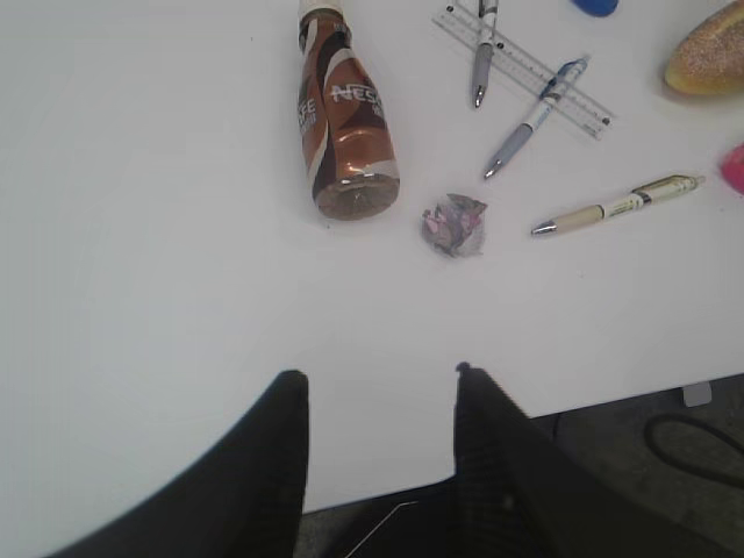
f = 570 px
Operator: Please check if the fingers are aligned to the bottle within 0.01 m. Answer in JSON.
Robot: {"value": false}
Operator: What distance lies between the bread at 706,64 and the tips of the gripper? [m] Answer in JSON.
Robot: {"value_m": 0.431}
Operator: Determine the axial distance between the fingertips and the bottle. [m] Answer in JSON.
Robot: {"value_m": 0.246}
